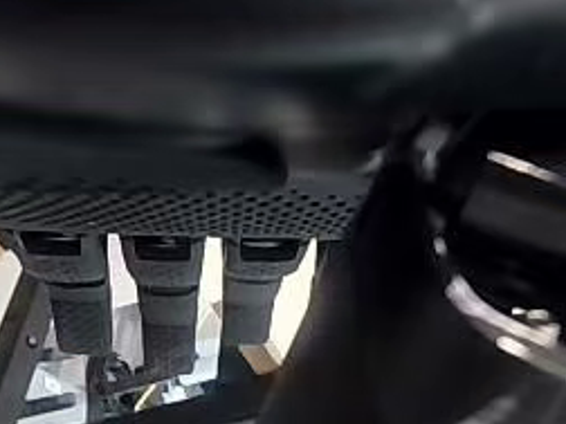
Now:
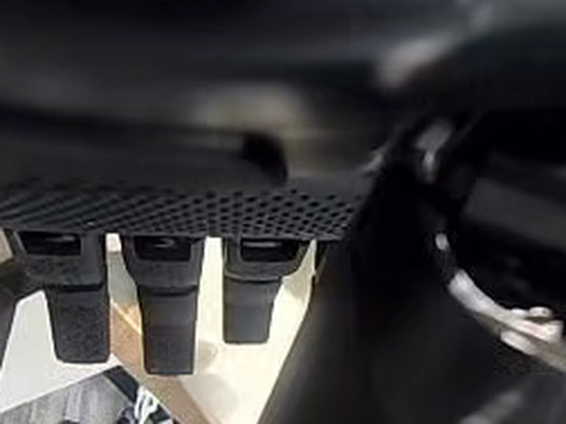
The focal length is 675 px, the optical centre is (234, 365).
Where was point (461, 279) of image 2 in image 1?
on the gripper
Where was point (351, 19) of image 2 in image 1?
on the gripper
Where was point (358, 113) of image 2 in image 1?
on the gripper
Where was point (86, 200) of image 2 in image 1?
on the gripper
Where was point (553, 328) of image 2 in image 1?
on the gripper
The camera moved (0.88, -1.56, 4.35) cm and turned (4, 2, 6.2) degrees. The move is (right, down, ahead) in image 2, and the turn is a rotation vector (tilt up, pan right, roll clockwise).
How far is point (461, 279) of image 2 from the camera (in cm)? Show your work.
Match in image 1: it moves with the camera, so can't triangulate
Depth ~ 5.0 cm
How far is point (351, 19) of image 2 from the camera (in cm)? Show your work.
Match in image 1: it moves with the camera, so can't triangulate
Depth ~ 4.7 cm
